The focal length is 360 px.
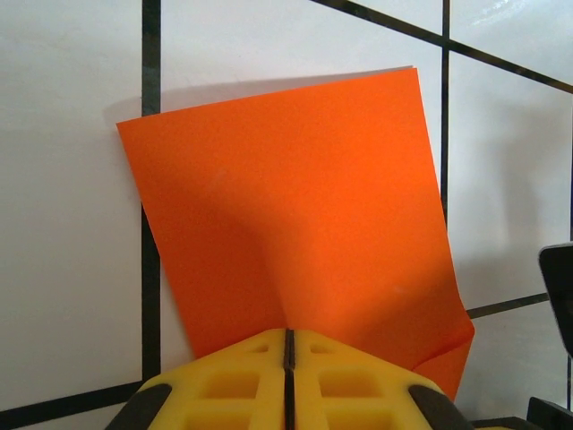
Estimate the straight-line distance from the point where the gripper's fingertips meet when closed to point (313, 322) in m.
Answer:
0.010

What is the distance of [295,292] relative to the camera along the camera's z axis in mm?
97

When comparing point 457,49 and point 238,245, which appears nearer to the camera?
point 238,245

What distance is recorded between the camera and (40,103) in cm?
6.8

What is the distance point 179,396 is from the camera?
61 mm

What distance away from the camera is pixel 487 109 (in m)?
0.139

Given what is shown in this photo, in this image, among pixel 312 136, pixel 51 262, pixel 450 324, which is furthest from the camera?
pixel 450 324

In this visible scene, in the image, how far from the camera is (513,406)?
15.3 centimetres

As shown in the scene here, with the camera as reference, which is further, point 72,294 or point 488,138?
point 488,138

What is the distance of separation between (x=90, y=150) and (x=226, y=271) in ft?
0.131

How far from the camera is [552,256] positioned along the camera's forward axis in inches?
4.74

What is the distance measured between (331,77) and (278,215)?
0.043m

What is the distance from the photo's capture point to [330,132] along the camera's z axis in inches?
3.99

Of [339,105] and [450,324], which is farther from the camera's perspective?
[450,324]

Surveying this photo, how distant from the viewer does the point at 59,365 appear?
0.230 feet

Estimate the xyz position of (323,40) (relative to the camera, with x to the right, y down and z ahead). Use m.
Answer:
(0.011, -0.050, 0.100)

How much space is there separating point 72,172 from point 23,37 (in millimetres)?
26

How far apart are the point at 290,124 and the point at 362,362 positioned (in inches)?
2.38

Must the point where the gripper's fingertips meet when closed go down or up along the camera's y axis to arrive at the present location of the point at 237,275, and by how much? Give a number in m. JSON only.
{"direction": "up", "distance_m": 0.020}

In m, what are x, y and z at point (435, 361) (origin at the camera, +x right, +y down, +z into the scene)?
(0.053, 0.051, 0.124)

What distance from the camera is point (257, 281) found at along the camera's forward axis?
0.091 metres

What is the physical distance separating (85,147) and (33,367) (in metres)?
0.044

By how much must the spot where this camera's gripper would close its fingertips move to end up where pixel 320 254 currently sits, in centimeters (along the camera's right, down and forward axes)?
(0.9, -2.4, 0.7)

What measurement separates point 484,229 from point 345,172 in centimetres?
7.3

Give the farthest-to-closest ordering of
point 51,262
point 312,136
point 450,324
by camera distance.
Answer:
point 450,324
point 312,136
point 51,262

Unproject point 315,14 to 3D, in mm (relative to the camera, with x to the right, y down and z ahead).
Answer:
(9, -57, 98)

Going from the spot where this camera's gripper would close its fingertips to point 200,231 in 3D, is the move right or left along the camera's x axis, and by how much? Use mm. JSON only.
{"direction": "left", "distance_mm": 21}
